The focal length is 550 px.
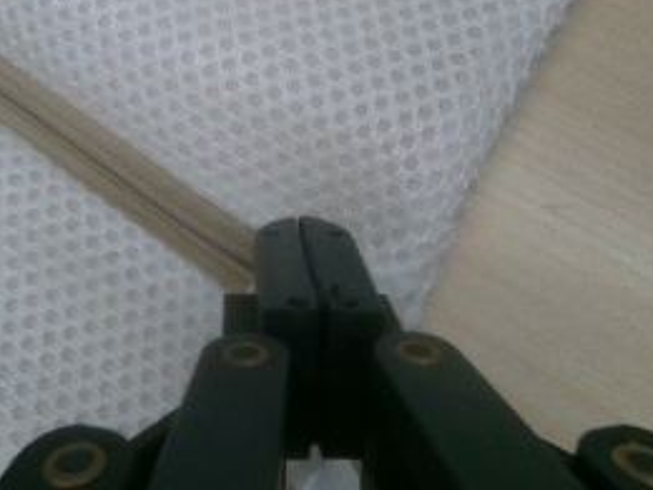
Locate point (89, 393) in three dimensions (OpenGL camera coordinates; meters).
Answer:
(-0.042, -0.026, -0.092)

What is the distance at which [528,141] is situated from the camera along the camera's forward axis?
118 mm

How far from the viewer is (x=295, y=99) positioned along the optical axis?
98 millimetres

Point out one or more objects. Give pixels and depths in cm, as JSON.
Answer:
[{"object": "zipper", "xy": [28, 116], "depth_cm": 11.7}]

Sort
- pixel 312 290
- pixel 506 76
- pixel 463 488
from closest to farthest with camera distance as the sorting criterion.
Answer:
pixel 463 488 → pixel 312 290 → pixel 506 76

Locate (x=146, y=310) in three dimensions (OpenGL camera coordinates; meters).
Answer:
(-0.032, -0.012, -0.095)

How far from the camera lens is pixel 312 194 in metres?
0.099

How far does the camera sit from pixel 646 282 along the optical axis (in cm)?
11.6

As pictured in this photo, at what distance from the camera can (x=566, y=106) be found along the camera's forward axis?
11.9 cm

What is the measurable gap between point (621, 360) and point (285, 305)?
0.076m

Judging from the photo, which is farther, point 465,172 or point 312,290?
point 465,172

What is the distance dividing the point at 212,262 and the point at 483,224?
0.056 meters

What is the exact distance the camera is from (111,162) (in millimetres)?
100

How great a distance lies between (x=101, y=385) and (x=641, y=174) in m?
0.111

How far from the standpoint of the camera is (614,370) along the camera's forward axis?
0.115 metres

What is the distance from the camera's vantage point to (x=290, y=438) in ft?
0.234

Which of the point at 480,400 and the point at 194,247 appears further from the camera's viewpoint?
the point at 194,247

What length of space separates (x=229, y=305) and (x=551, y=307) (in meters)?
0.068
